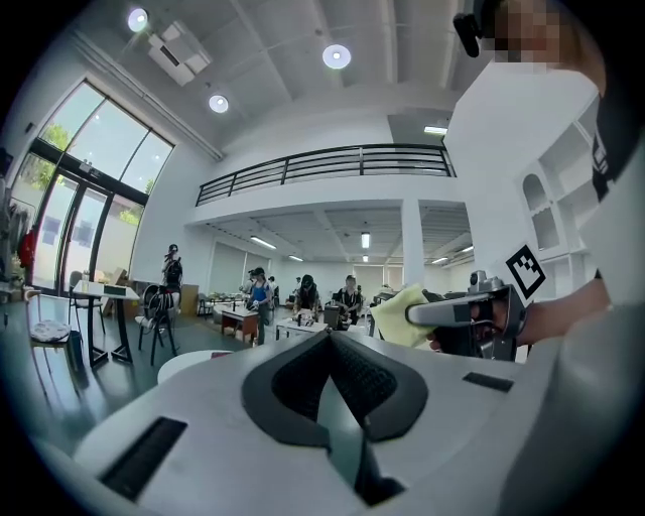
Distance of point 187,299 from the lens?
About 3325 mm from the camera.
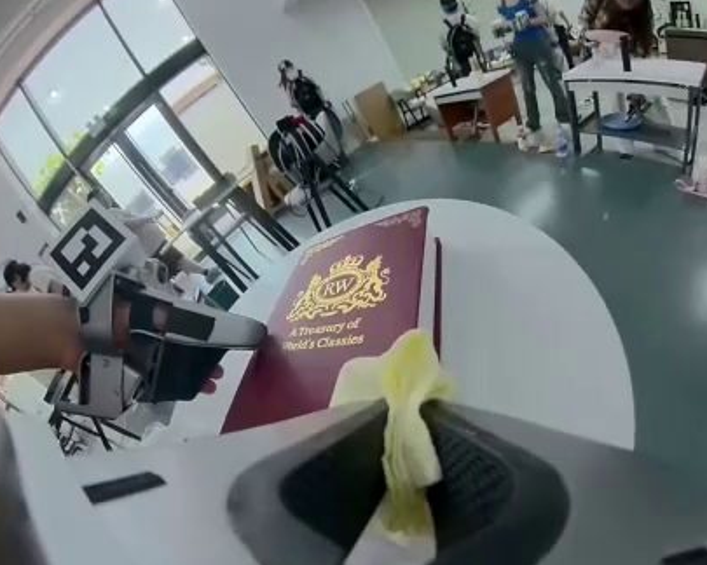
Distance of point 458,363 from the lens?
About 158 mm from the camera.
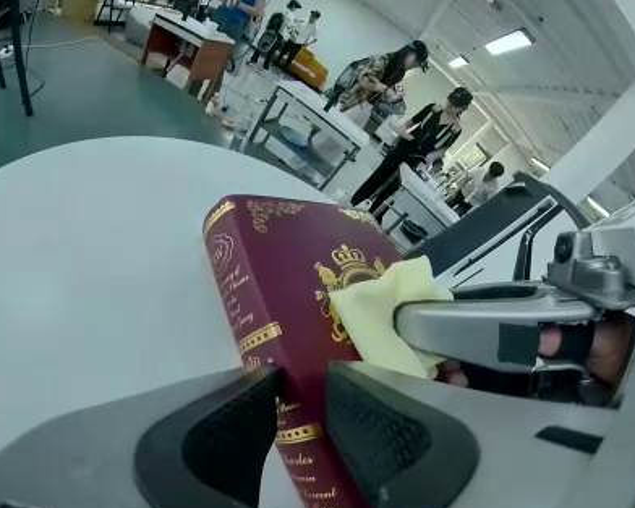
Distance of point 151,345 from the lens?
About 110 mm from the camera.
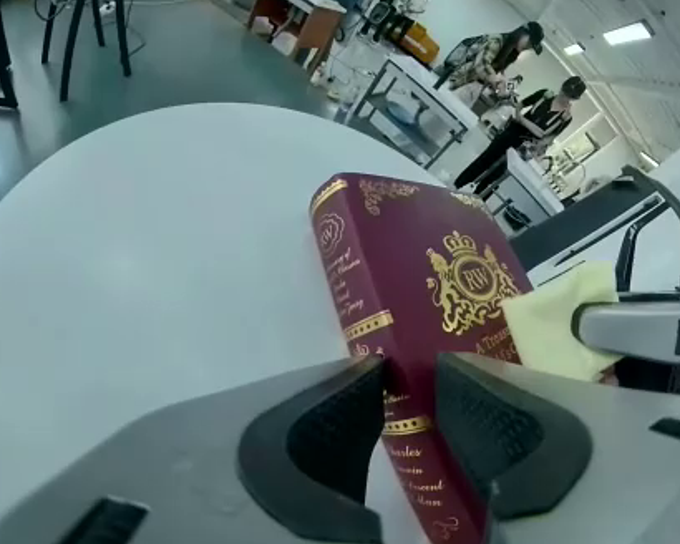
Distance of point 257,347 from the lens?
About 130 mm from the camera.
